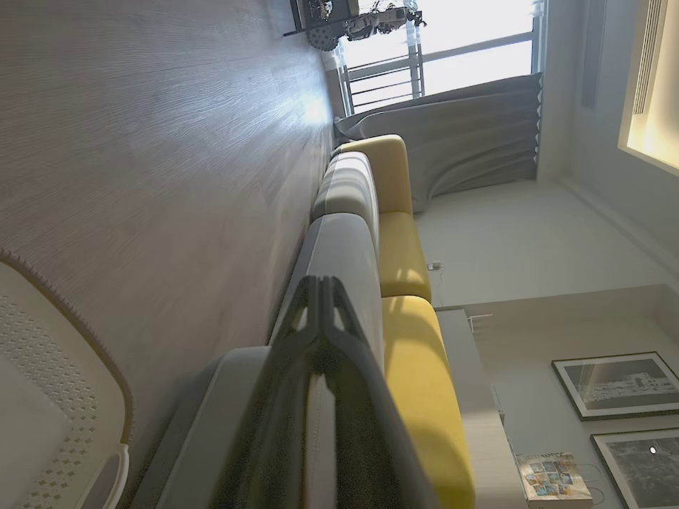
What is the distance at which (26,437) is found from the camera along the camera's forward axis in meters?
0.372

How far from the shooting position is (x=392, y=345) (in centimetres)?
170.9

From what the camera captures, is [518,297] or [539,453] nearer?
[539,453]

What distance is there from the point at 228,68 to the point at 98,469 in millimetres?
1187

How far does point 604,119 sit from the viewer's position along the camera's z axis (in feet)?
10.159

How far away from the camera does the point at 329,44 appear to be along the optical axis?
9.480 feet

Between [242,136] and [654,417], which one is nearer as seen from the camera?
[242,136]

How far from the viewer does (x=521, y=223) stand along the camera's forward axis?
3145 millimetres

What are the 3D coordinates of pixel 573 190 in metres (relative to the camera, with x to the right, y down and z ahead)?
(2.373, -0.651, 3.523)

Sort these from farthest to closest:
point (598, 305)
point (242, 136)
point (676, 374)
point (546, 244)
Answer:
point (546, 244) → point (598, 305) → point (676, 374) → point (242, 136)

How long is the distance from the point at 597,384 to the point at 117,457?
2437mm

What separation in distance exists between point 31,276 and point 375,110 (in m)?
3.487

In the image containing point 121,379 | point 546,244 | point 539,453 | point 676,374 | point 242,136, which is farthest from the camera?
point 546,244

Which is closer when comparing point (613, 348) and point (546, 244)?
point (613, 348)

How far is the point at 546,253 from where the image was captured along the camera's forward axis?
2726mm

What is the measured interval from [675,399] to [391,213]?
2131 mm

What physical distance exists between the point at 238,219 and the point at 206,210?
0.627 ft

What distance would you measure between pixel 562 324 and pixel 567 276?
33.3cm

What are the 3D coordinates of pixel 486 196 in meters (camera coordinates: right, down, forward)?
(1.552, -0.616, 3.708)

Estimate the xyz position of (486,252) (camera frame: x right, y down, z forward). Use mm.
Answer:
(1179, -16, 2821)

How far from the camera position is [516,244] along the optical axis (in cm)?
287.9

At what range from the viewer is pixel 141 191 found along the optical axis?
682 mm

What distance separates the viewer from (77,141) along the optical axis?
0.545 metres
